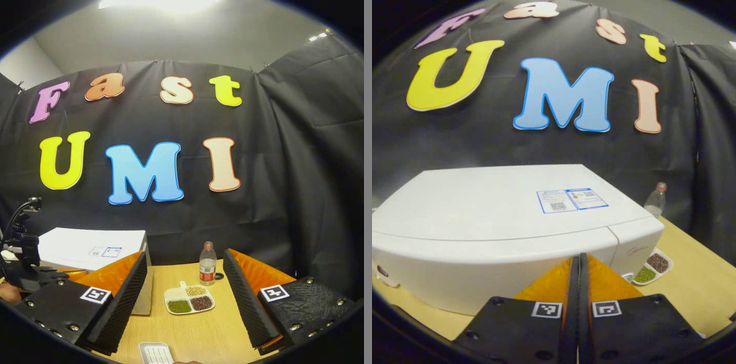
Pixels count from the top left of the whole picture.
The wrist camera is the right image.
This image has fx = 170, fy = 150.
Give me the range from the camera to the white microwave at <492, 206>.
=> around 20.4cm
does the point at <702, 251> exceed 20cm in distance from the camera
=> yes
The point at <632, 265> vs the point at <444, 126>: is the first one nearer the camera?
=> yes
